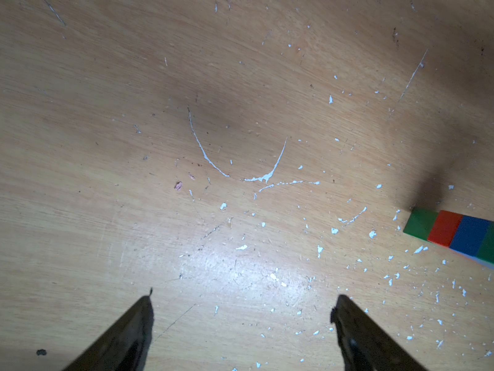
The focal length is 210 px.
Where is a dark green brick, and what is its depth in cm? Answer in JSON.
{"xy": [422, 218], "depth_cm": 23.7}
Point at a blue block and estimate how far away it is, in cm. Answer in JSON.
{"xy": [471, 231], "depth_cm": 18.2}
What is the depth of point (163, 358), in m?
0.218
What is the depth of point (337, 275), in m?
0.243
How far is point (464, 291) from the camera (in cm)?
28.4
